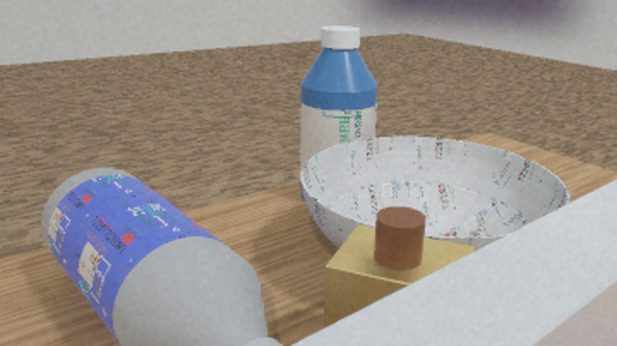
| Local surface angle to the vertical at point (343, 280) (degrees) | 1 |
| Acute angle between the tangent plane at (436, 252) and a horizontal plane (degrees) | 0 |
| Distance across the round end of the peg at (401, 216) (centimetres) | 2.2 |
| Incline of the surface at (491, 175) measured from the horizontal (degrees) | 64 |
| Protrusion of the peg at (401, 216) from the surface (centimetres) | 2.1 |
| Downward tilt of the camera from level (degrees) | 22 |
